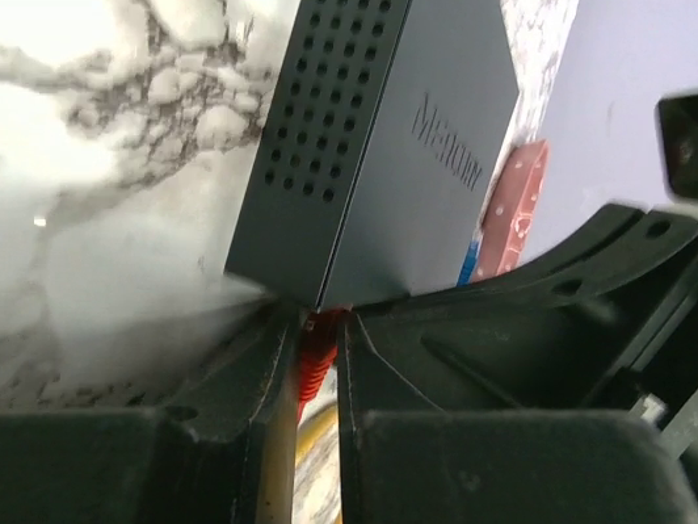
What's the range from the camera to the red plug @ (314, 353) in inches? No need to be exact. -> 4 in
camera to pixel (579, 55) distance pls
(in inches) No need to be exact. -> 24 in
Pixel (441, 392) is how far from the red plug @ (314, 353) in inches? No need to be exact. -> 3 in
